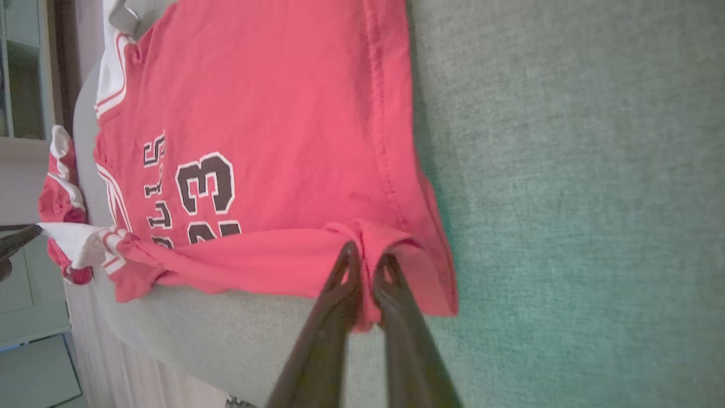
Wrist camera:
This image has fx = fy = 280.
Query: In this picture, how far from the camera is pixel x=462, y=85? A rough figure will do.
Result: 118 millimeters
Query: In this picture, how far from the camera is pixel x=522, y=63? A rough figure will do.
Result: 107 millimeters
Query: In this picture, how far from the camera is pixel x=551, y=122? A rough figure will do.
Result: 105 millimeters
